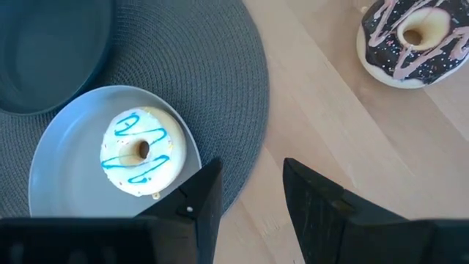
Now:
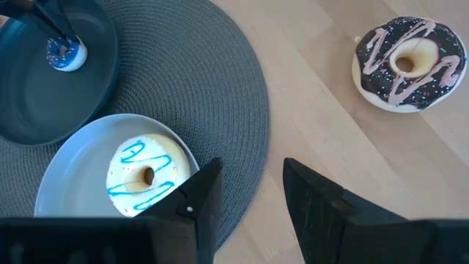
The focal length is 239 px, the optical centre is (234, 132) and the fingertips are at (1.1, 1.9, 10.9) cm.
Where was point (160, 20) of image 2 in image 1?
out of view
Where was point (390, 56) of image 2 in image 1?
[398, 27]
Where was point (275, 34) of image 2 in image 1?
[277, 4]
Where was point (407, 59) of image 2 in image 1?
[415, 32]
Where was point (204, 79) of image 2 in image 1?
[201, 52]
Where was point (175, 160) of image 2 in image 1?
[171, 134]
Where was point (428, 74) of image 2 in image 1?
[437, 46]
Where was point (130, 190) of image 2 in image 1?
[124, 163]
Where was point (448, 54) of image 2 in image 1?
[460, 25]
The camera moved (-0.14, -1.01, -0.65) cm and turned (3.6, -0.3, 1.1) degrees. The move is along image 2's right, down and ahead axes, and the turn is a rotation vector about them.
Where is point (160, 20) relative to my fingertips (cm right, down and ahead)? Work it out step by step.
Same point in image 1: out of view, so can't triangulate
Depth by eye: about 29.2 cm
Right of the camera = (x - centre x) * depth / focal length = (160 - 234) * 29.2 / 239 = -9.0 cm
Down from the camera = (y - centre y) * depth / focal length = (20 - 132) * 29.2 / 239 = -13.7 cm
Offset = (right, down, depth) - fingertips = (-9.0, -13.7, 29.2) - (1.1, 1.9, 10.9) = (-10.1, -15.6, 18.3) cm
Between the fingers? no
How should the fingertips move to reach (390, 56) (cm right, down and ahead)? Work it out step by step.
Same point in image 1: (398, 27)
Lens distortion: small
With the camera's turn undone = (398, 27) rotated by (-3.6, 0.3, -1.1) degrees = (394, 41)
Shift in y = 41 - 56 = -15 px
Pixels from centre = 41 - 132 = -91 px
Depth = (focal length * move down - pixels from centre * move ahead) / shift = (239 * (-1.01) - (-91) * (-0.65)) / (-15) = (-241.39 - 59.15) / (-15) = -300.54 / (-15) = 20.0 cm
Right of the camera: about 13.3 cm
Down from the camera: about -6.5 cm
Offset = (right, down, depth) - fingertips = (13.3, -6.5, 20.0) - (1.1, 1.9, 10.9) = (12.2, -8.4, 9.1) cm
Between the fingers? no
